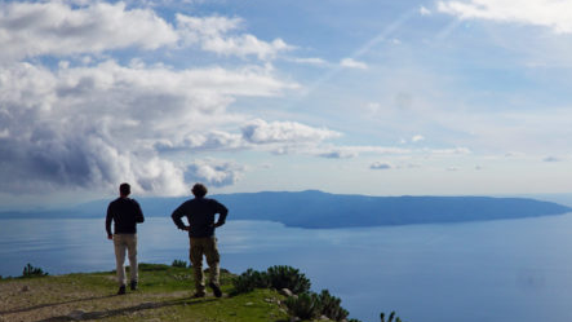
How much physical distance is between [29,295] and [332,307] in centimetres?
1126

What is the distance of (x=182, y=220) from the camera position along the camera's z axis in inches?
776

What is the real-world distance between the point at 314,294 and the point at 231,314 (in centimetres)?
297

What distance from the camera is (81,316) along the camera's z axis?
1662cm

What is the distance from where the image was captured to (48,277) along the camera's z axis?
26.8m

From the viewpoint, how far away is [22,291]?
21803 millimetres

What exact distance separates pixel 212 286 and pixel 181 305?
1.83 metres

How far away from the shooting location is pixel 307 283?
2122 centimetres

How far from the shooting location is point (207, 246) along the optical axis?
19.2 m

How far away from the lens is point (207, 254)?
1950cm

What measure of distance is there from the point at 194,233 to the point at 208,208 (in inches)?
38.2

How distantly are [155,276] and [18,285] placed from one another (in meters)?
5.73

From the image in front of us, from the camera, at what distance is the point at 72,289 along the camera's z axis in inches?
877

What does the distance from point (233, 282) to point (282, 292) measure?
3991mm

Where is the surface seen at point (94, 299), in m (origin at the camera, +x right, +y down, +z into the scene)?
(-6.62, 4.82, 19.71)

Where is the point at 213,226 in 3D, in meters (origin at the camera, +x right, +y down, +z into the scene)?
(-2.44, 2.26, 19.23)

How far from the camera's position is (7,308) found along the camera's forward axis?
712 inches

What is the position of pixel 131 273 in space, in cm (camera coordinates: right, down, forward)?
(-613, 448, 2247)
